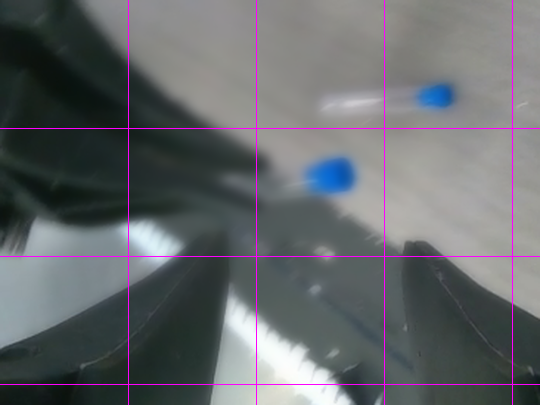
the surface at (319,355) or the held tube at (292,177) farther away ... The surface at (319,355).
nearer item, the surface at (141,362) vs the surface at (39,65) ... The surface at (141,362).
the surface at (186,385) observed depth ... 11 cm.
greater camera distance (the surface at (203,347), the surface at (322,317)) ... The surface at (322,317).
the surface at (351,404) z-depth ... 38 cm.
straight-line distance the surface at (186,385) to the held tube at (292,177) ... 12 cm.
